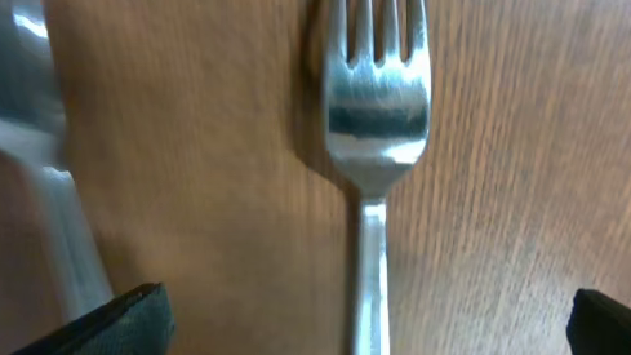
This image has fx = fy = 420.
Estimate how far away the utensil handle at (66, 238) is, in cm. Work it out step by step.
Actual size: about 1.4 cm
Edge pixels: (49, 243), (90, 232)
Size in pixels = sqrt((90 - 49)^2 + (243 - 232)^2) = 42 px
Distance = focal length * actual size / size in pixels = 420 * 1.4 / 42 = 14.0 cm
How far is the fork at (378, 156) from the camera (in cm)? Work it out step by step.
Actual size: about 2.5 cm
Edge pixels: (330, 156), (420, 156)
Size in pixels = 420 - 330 = 90 px
Distance = focal length * actual size / size in pixels = 420 * 2.5 / 90 = 11.7 cm
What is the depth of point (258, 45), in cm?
11.1
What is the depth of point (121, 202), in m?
0.13
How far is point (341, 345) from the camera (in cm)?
16.1
